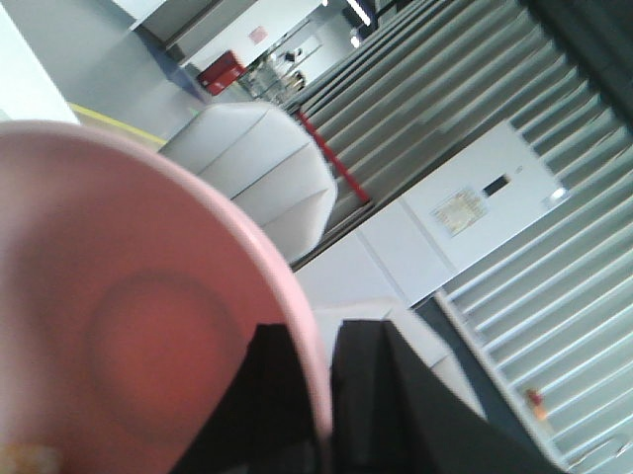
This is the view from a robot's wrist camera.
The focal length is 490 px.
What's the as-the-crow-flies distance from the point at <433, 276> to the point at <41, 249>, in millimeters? about 2898 mm
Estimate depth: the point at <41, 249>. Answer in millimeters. about 143 mm
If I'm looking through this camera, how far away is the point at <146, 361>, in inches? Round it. about 6 in
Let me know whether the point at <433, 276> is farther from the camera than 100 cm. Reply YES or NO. YES
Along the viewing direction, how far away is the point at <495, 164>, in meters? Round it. about 2.90 m
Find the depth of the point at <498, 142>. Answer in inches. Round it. about 115 in
